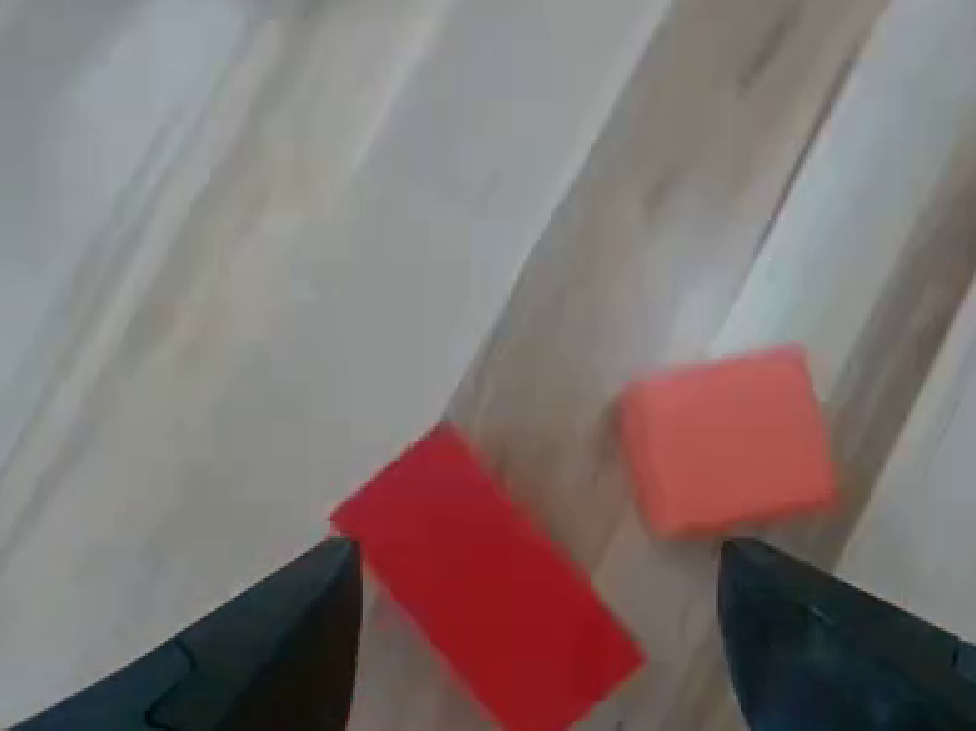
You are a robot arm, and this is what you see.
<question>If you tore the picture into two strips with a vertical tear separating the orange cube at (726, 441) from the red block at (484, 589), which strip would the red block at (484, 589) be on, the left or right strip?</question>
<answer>left</answer>
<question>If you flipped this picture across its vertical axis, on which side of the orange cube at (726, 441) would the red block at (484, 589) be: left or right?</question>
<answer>right</answer>
